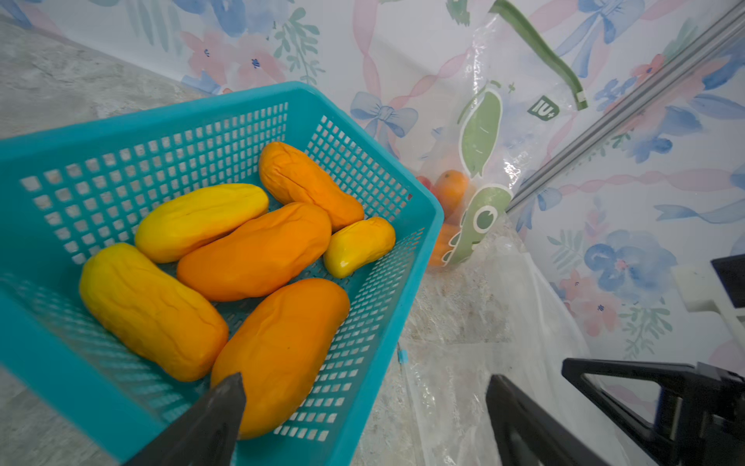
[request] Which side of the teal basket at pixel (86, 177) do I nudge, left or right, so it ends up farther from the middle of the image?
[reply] right
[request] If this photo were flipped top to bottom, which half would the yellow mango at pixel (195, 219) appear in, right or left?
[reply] left
